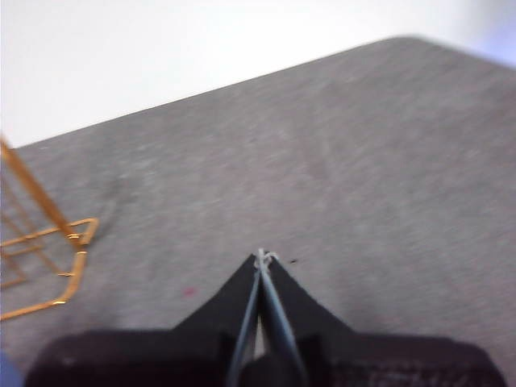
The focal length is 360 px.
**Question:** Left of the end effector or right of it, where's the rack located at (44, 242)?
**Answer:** Left, no doubt.

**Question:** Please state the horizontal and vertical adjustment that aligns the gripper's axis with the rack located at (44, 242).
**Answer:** Go 9.7 inches to the left and 5.1 inches down.

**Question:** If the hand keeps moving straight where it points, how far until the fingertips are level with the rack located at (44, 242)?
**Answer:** The rack located at (44, 242) is 9.8 inches ahead.

